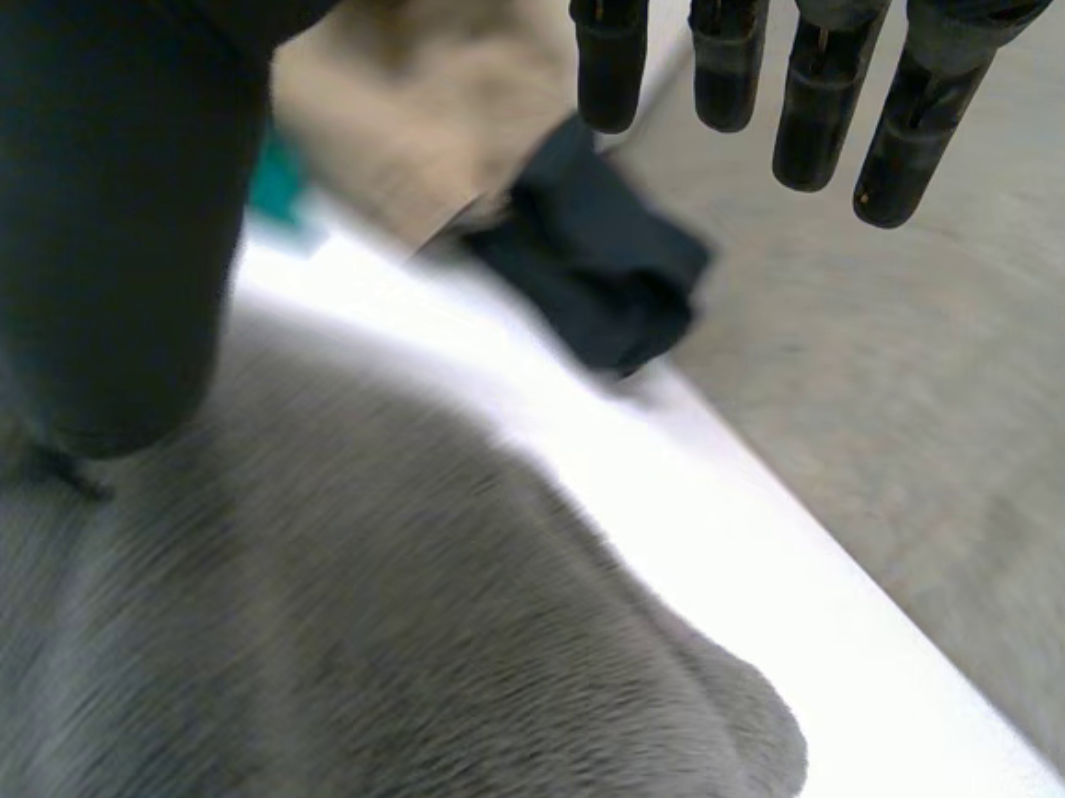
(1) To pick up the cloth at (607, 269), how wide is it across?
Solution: 172 millimetres
